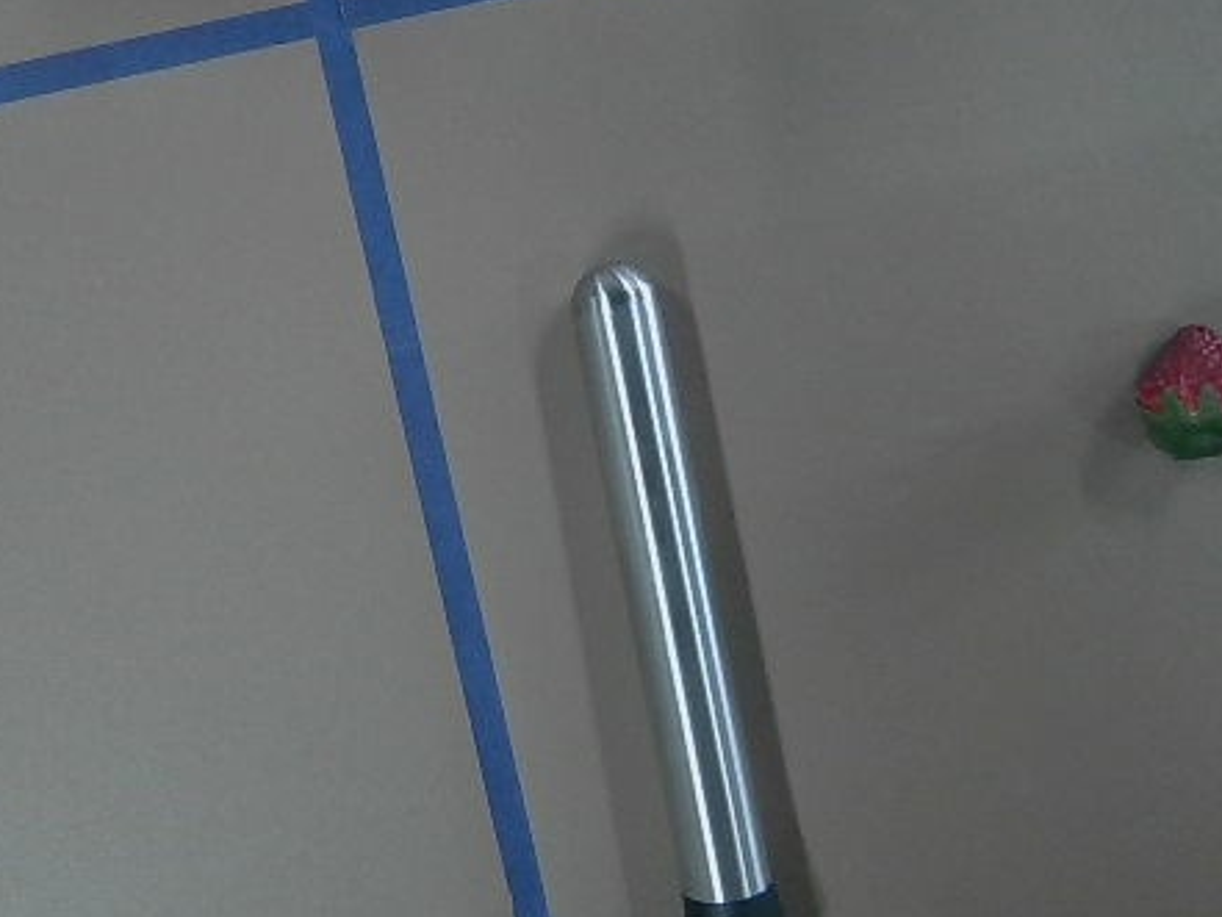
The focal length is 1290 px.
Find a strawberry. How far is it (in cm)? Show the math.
Location: (1203, 397)
Opposite edges: (1178, 332), (1221, 452)
Apparent size = sqrt((1221 - 1178)**2 + (452 - 332)**2) = 127 px
Actual size ~ 3.5 cm
Depth = focal length * actual size / apparent size = 1290 * 3.5 / 127 = 35.6 cm
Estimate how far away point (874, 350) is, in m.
0.363
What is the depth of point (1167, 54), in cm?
36.2
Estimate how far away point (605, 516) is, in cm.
36.2
